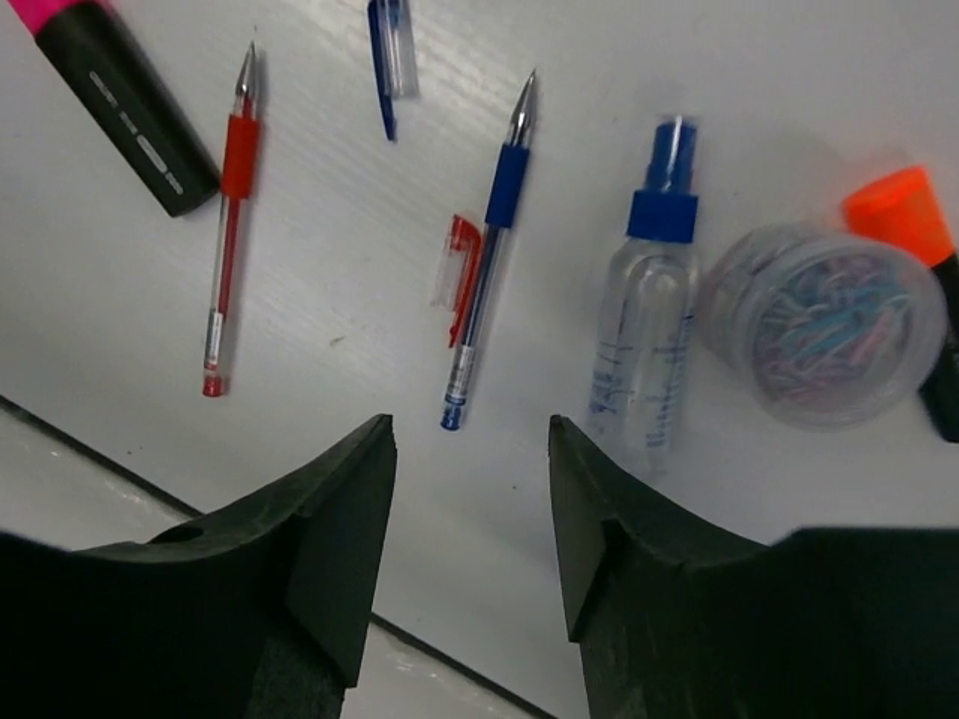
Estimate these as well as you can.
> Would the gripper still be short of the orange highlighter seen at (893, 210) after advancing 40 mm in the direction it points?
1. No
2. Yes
2. Yes
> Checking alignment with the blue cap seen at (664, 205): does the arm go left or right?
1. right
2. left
1. right
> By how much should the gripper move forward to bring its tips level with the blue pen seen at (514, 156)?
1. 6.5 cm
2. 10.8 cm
2. 10.8 cm
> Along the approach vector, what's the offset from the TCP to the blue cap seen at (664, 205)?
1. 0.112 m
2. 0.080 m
2. 0.080 m
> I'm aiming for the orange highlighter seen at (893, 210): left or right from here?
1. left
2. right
2. right
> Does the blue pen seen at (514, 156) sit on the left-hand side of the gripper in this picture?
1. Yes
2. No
2. No
